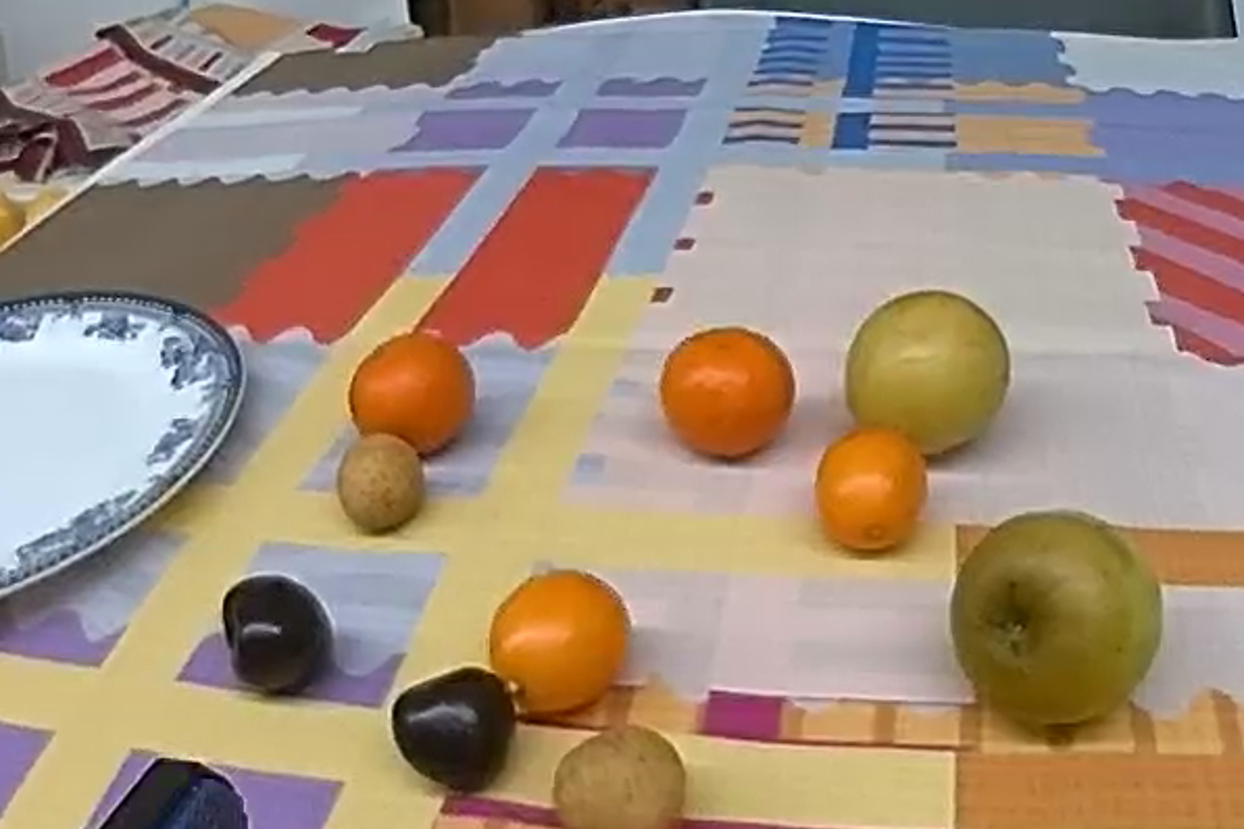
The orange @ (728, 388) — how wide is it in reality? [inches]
Around 1.6 inches, I'd say.
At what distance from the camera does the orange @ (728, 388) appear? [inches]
The camera is 14.9 inches from the orange @ (728, 388).
